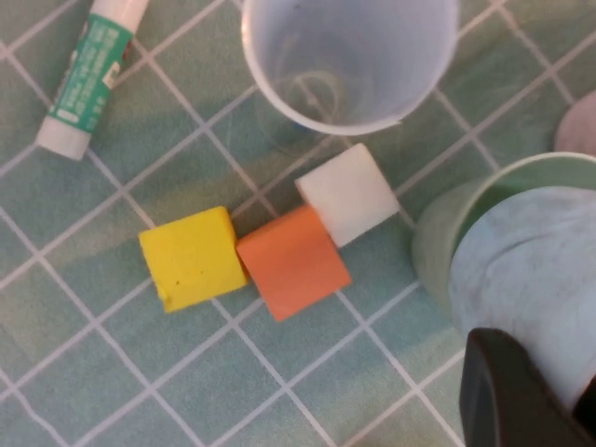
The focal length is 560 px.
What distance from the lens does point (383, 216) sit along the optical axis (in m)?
0.24

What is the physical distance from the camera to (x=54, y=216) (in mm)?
258

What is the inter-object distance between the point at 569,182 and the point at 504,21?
0.11 m

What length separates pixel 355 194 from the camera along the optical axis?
237mm

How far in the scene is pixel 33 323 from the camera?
258 millimetres

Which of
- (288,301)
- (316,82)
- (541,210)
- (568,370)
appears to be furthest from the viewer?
(316,82)

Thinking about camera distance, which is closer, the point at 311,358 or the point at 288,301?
the point at 288,301

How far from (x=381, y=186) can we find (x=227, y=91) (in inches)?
3.36

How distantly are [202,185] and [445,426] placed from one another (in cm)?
16.3

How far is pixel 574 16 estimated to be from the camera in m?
0.27

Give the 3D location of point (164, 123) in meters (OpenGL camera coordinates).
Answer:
(-0.062, 0.049, -0.261)

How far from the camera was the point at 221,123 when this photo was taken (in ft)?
0.86

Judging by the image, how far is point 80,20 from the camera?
0.26 metres

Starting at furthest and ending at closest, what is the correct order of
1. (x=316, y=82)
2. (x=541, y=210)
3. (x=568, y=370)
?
(x=316, y=82) → (x=541, y=210) → (x=568, y=370)

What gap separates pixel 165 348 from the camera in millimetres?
263

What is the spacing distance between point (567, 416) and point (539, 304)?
0.03 m

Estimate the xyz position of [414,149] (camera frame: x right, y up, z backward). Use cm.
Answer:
(5.5, 3.8, -27.0)

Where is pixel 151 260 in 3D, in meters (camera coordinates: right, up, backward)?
(-0.059, -0.012, -0.225)

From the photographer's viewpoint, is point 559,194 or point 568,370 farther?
point 559,194

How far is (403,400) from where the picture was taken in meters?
0.27

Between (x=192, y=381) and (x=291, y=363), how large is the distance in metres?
0.05

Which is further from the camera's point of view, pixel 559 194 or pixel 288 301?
pixel 288 301

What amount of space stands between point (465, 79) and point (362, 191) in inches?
3.27
